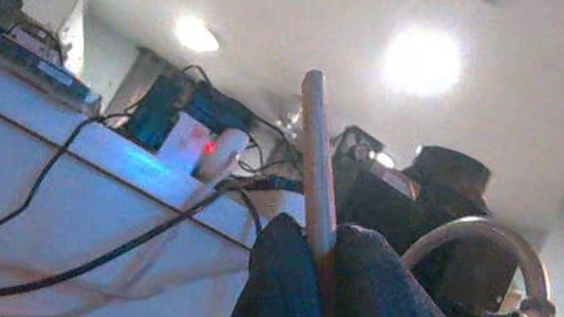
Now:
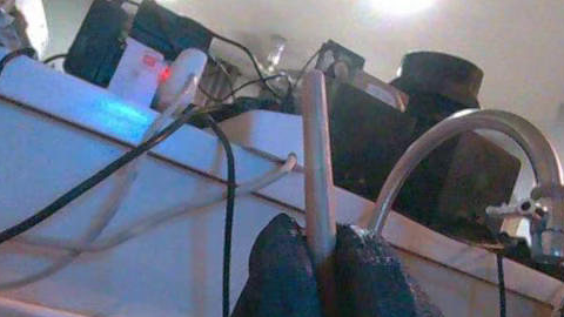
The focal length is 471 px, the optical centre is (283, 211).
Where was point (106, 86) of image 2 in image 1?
[157, 151]
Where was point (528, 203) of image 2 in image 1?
[517, 314]
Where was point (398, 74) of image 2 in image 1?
[413, 162]
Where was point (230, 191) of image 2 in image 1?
hidden
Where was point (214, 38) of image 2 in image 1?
[255, 119]
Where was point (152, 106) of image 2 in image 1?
[194, 174]
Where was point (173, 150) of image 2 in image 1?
[210, 217]
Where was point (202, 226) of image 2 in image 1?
[223, 286]
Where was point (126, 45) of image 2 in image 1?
[179, 117]
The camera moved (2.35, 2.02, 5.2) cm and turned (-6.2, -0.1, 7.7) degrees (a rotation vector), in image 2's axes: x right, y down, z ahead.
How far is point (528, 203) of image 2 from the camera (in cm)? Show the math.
Same point in image 1: (517, 314)
Lens distortion: small
With the camera's turn undone = (517, 314) rotated by (6.2, 0.1, -7.7) degrees = (523, 230)
Parallax in y = 230 − 203 = 27 px
Pixels from centre = 230 − 211 = 19 px
Depth = (focal length × move down − pixels from centre × move ahead) ÷ parallax = (471 × 2.02 − 19 × 5.2) ÷ 27 = (951.42 − 98.8) ÷ 27 = 852.62 ÷ 27 = 31.6 cm
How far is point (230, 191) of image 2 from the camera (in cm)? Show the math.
Same point in image 1: hidden, so can't triangulate
Depth ≈ 38.6 cm
